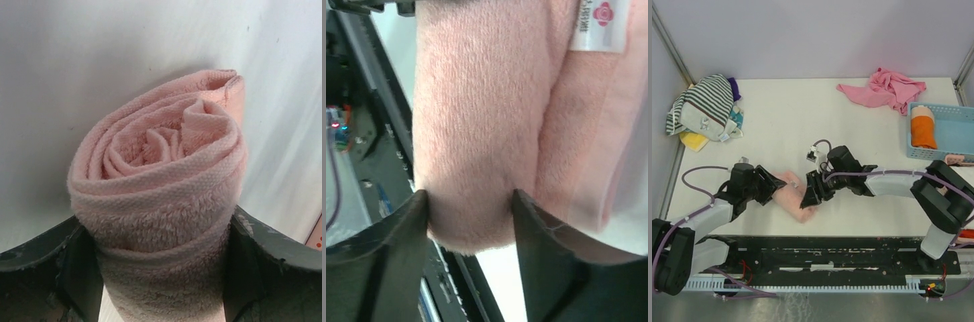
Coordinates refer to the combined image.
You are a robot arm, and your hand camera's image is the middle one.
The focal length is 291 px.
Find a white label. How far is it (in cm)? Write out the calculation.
Pixel: (596, 23)
Edge pixels: (576, 24), (625, 26)
Size in the image = √((625 - 576)² + (26 - 24)²) = 49 px
Physical size ≈ 2.2 cm
Distance = focal length · physical size / size in the image = 291 · 2.2 / 49 = 13.1 cm
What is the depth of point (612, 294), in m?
0.049
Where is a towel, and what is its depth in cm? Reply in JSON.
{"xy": [479, 120], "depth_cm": 12.8}
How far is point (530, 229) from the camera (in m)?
0.100
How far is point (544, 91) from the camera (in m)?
0.139
